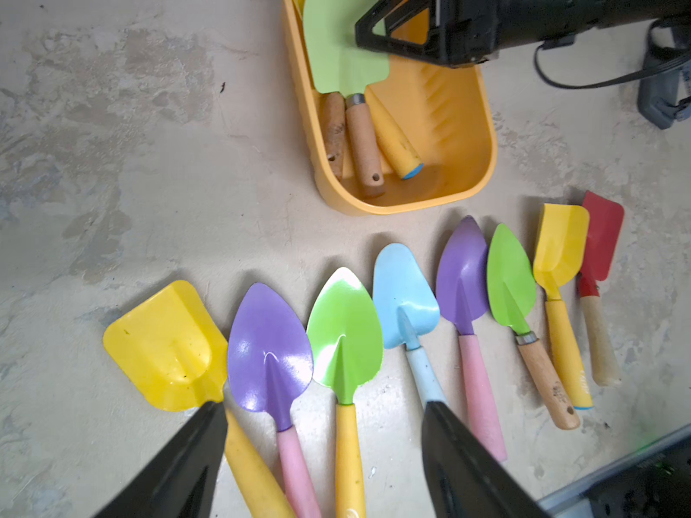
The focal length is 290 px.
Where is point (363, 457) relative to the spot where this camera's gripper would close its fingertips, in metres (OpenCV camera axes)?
(0.022, 0.120, 0.173)

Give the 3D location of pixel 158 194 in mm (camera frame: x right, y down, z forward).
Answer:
(-155, -50, 228)

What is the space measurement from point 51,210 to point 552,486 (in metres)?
0.526

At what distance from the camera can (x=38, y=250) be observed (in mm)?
199

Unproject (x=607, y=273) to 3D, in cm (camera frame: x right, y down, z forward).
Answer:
(31.5, 1.6, 37.5)

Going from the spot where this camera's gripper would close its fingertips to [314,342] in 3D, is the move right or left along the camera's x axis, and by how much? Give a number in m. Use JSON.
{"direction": "left", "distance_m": 0.022}

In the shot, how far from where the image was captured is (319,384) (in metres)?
0.263

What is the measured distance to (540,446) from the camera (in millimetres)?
330

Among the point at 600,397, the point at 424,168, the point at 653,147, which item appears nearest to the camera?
the point at 424,168

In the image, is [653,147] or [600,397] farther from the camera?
[653,147]

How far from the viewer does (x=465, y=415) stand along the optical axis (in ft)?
0.996

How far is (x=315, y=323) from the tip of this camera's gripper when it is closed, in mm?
163

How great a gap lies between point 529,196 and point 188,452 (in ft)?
1.311

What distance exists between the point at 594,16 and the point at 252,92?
24.3 cm

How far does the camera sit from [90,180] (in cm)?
21.2

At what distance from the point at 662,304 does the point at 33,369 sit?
67.0 cm

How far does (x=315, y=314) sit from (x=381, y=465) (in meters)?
0.145

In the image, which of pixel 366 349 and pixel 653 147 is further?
pixel 653 147

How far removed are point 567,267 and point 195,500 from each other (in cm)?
39.9

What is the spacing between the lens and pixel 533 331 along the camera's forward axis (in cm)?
34.1

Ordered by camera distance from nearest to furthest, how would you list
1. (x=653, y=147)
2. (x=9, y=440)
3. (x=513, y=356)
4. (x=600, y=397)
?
(x=9, y=440) < (x=513, y=356) < (x=600, y=397) < (x=653, y=147)

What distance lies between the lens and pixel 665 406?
15.50 inches

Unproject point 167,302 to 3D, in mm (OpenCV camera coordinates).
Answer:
(-140, 32, 219)

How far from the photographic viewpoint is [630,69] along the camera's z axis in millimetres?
434

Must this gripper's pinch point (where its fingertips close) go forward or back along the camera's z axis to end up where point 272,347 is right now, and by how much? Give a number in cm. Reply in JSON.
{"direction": "forward", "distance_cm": 14.4}

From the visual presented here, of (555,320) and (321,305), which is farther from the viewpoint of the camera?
(555,320)

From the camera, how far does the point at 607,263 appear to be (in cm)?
37.4
